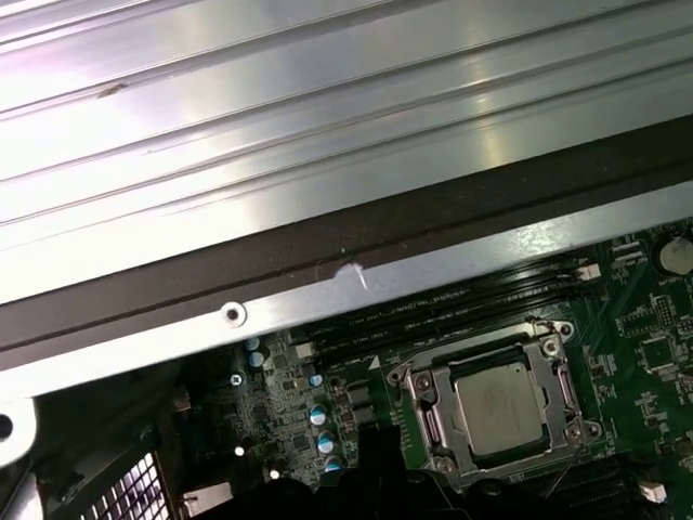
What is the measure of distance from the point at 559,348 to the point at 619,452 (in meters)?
0.07

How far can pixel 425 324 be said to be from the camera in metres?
0.23

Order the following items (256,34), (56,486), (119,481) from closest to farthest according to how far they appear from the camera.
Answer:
(56,486), (119,481), (256,34)

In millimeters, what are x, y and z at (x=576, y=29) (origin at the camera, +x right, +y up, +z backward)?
(137, 140, -251)

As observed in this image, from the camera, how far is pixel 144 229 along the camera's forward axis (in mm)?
258

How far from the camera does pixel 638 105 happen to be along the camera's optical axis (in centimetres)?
25.5

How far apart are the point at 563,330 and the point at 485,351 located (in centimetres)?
4.4

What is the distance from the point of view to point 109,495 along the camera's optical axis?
15.7 cm

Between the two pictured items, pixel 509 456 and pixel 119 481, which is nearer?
pixel 119 481

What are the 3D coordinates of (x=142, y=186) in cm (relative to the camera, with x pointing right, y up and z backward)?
(-12.2, 4.8, -25.7)

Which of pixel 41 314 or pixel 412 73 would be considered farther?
pixel 412 73

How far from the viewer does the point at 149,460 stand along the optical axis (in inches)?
7.44

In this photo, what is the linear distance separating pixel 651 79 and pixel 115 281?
0.31 meters

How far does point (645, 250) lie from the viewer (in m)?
0.23

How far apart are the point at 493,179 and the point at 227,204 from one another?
206 millimetres

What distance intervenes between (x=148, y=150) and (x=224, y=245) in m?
0.21

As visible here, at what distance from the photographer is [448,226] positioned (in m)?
0.08

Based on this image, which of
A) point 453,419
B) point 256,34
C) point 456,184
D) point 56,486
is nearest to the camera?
point 456,184

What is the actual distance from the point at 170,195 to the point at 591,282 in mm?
238

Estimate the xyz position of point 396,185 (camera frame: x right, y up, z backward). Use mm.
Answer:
(32, 49, -260)

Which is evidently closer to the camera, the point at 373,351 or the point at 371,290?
the point at 371,290

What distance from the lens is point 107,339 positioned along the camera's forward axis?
0.08 metres

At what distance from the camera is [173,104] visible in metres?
0.26
